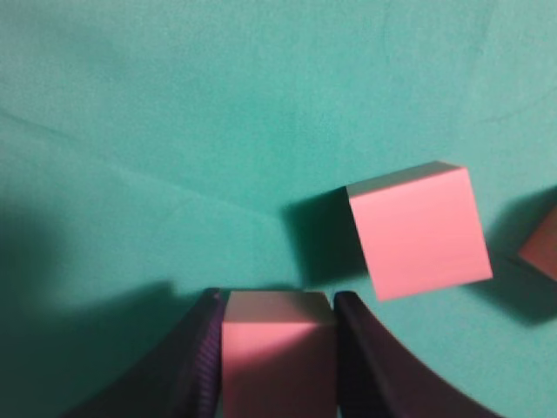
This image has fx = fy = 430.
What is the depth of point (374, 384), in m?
0.079
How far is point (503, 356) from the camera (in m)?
0.145
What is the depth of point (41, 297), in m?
0.164
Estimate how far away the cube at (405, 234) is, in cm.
10.7
